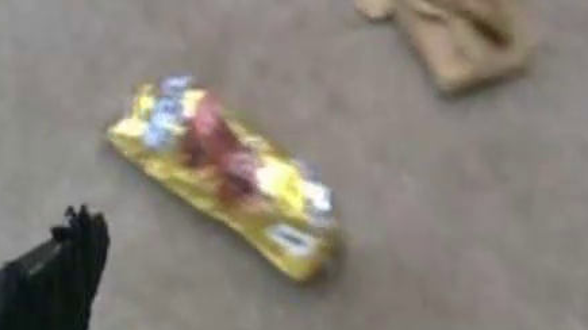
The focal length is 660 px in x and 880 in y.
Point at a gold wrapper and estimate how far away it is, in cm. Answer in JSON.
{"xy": [229, 172], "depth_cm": 47.8}
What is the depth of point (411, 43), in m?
0.539
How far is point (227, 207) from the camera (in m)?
0.458
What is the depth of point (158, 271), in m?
0.458
